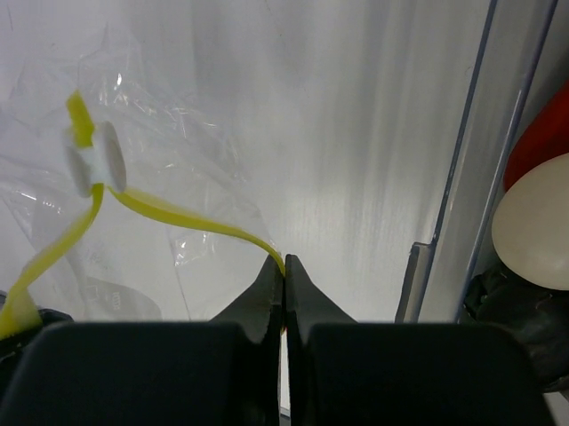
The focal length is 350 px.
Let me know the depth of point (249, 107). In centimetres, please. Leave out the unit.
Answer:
21.7
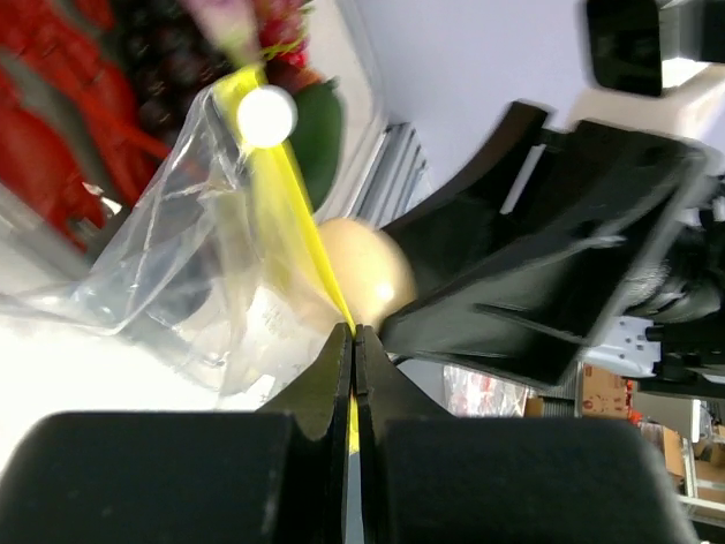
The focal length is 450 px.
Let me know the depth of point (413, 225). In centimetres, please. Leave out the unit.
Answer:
19.5
